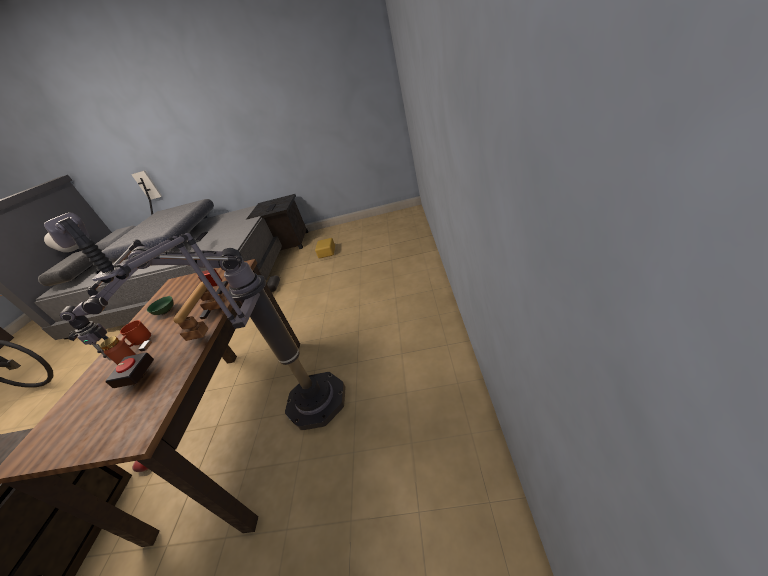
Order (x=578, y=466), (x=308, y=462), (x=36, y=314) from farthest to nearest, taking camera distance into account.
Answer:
(x=36, y=314) > (x=308, y=462) > (x=578, y=466)

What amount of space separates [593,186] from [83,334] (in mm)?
1766

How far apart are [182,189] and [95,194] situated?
1039 mm

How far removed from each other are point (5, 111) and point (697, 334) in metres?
5.46

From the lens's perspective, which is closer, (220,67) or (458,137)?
(458,137)

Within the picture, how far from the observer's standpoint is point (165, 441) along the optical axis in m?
1.11

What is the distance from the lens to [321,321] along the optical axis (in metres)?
2.56

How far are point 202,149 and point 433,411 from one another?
3.68 metres

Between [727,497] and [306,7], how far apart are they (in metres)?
3.91

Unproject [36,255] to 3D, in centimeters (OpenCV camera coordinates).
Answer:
(-346.7, -32.4, 316.8)

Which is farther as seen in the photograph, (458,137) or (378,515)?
(378,515)

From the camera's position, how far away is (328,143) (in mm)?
3558

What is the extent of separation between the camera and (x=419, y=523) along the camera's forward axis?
1.33 metres

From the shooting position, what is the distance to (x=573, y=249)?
49.7cm

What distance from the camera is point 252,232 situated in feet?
10.41

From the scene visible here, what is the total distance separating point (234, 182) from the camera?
3772 millimetres

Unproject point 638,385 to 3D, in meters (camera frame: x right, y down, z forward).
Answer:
(0.326, 0.125, 0.407)

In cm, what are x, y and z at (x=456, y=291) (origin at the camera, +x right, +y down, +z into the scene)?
(50.5, 2.4, 221.1)

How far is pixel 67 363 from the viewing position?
9.699 ft

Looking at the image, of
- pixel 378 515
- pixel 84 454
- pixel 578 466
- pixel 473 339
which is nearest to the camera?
pixel 578 466

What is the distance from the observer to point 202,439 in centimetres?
192.2

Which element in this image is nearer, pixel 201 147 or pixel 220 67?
pixel 220 67

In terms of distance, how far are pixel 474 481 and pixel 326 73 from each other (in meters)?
3.62
